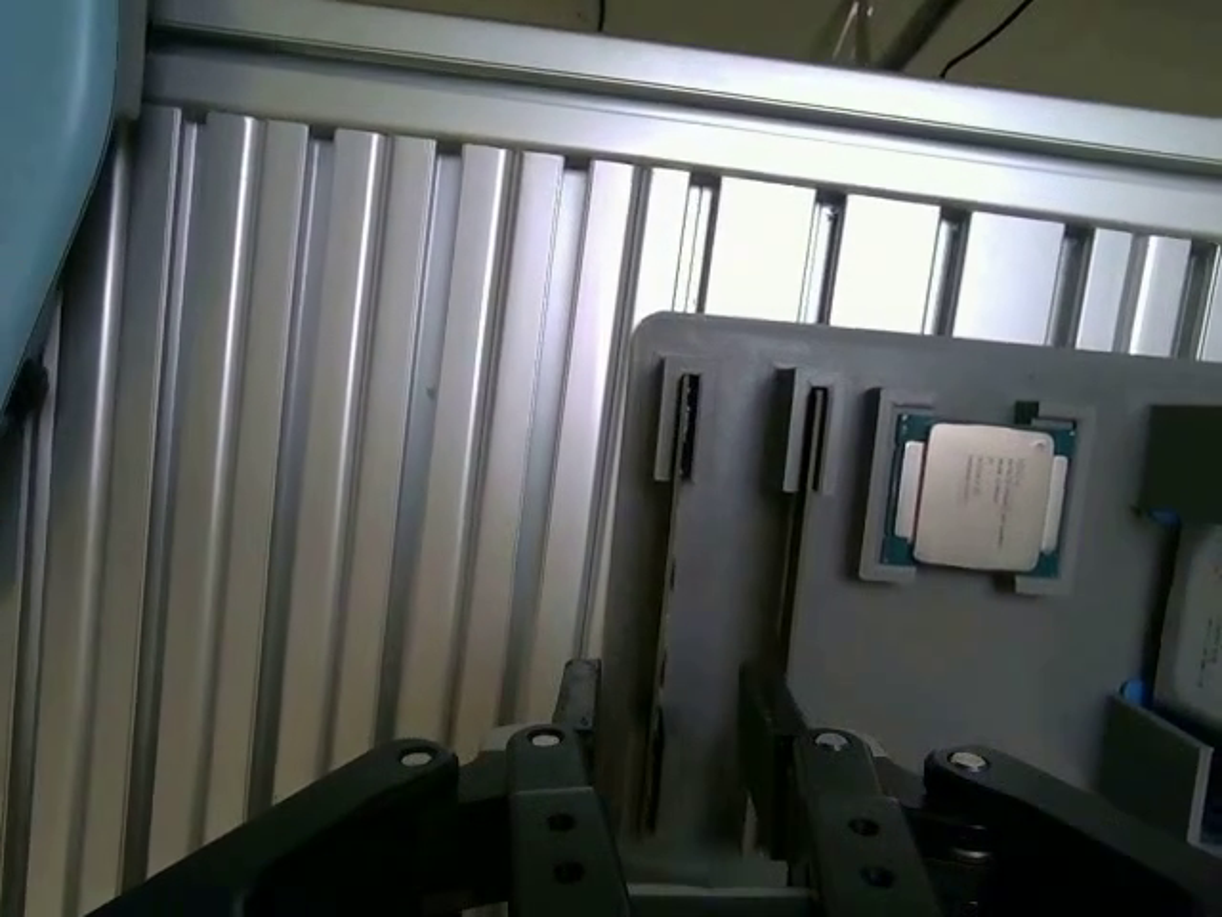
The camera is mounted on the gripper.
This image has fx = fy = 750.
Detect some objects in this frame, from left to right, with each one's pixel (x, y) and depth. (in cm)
1. gray plastic tray: [751, 488]; 23.5 cm
2. blue plastic object: [1137, 690]; 23.6 cm

